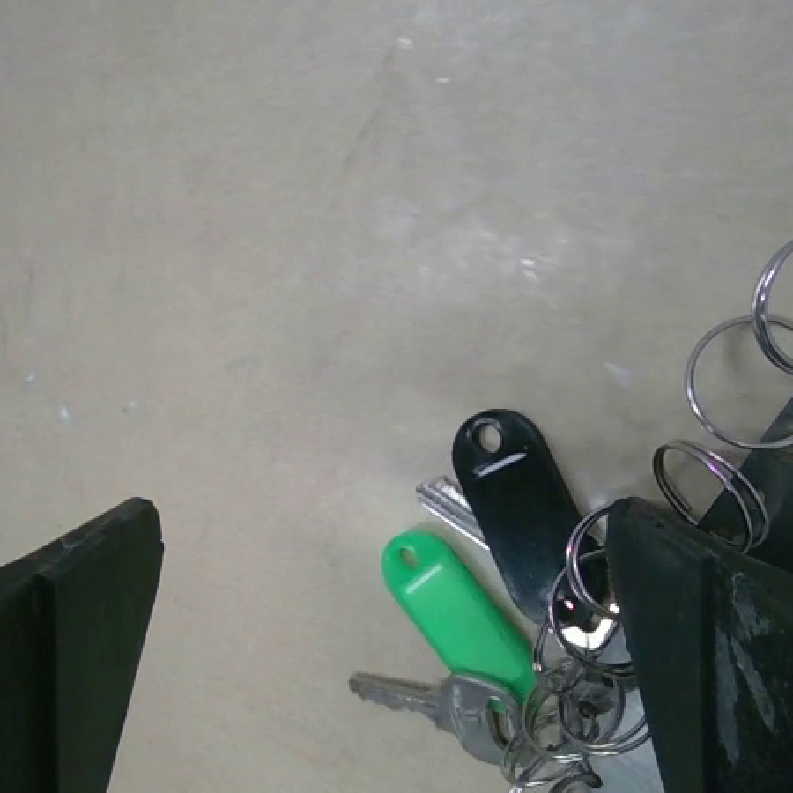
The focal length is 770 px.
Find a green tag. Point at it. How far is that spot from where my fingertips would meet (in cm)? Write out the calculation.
Where the fingertips would meet: pixel (385, 514), depth ≈ 15.0 cm
Green tag: pixel (469, 633), depth ≈ 17.3 cm
Forward = object depth − fingertip depth = 17.3 − 15.0 = 2.3 cm
Right of the fingertips ≈ 1.9 cm
Down from the fingertips ≈ 3.0 cm
Total distance = √(forward² + right² + down²) = √(2.3² + 1.9² + 3.0²) = 4.2 cm
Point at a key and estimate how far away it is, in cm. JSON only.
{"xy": [459, 704], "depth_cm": 18.2}
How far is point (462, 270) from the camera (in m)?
0.159
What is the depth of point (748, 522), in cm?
13.5
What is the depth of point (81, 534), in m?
0.120
